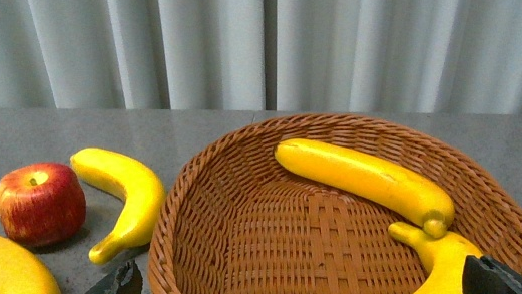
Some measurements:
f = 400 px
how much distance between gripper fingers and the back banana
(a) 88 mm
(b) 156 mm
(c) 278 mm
c
